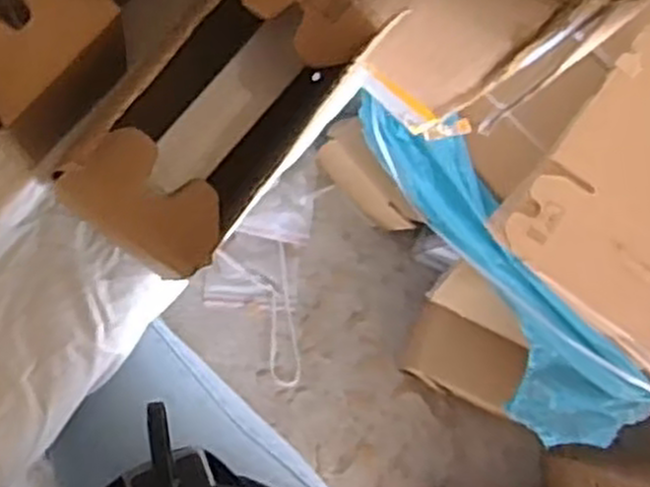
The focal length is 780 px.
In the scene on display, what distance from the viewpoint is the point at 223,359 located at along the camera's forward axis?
3.665 feet

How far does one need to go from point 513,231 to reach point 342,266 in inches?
17.89

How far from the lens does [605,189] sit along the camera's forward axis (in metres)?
0.789

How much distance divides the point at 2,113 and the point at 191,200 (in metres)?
0.106

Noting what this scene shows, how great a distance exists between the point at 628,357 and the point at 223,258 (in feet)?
1.765

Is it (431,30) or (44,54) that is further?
(431,30)

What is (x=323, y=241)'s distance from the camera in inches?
46.63

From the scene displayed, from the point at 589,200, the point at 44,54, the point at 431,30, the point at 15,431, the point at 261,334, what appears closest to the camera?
the point at 44,54

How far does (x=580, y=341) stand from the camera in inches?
33.89

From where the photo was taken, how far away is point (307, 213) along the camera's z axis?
1171mm

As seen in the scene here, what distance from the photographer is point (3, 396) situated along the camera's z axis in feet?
1.560

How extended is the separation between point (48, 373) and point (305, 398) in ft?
2.274

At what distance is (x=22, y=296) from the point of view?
49.0 cm

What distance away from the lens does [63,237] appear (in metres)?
0.501

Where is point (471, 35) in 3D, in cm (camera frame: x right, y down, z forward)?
(7.2, -10.5, 41.5)

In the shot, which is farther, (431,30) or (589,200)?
(589,200)

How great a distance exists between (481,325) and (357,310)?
0.645 feet

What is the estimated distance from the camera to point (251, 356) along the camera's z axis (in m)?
1.131

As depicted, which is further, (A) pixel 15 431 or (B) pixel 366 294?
(B) pixel 366 294

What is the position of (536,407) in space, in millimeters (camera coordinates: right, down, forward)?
(245, 195, 989)

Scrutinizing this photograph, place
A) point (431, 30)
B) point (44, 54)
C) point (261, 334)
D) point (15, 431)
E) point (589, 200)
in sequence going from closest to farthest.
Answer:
1. point (44, 54)
2. point (431, 30)
3. point (15, 431)
4. point (589, 200)
5. point (261, 334)

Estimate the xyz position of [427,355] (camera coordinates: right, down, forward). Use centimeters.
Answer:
(14.1, 15.9, 115.2)

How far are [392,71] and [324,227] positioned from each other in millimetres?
706
